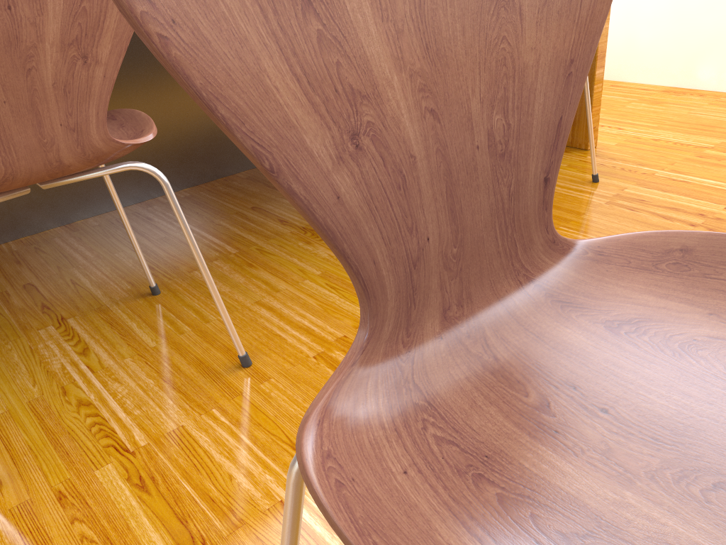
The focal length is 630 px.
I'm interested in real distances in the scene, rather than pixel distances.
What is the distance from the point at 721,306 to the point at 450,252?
0.20 meters

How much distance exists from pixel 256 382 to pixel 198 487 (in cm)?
22

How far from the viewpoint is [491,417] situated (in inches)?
14.0

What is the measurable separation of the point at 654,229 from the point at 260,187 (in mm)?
1066

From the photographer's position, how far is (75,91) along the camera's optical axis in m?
0.78

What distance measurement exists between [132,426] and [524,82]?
30.5 inches

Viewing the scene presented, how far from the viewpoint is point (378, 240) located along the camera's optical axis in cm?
36

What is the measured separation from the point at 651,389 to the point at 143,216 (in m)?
1.57

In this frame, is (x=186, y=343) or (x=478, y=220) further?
(x=186, y=343)

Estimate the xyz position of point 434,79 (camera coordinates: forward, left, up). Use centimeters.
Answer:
(37, -4, 11)

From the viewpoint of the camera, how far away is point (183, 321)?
1.20 metres

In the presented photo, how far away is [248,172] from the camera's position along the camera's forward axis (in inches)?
78.3

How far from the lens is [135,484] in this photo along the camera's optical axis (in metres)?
0.83

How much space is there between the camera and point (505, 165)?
0.42 meters

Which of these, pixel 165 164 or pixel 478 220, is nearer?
pixel 478 220

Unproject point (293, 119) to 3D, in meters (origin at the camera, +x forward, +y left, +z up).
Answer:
(0.31, 0.03, 0.07)

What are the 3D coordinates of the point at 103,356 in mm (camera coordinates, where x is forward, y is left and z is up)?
(1111, 458, -148)

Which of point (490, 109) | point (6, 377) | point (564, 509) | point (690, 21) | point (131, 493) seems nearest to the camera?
point (564, 509)

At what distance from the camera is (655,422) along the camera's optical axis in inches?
13.5

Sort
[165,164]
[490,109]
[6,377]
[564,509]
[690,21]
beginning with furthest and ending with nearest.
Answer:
[690,21], [165,164], [6,377], [490,109], [564,509]

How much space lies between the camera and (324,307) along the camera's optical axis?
1.21m

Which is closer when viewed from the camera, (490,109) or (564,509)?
(564,509)

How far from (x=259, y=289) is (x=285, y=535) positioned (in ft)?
3.01
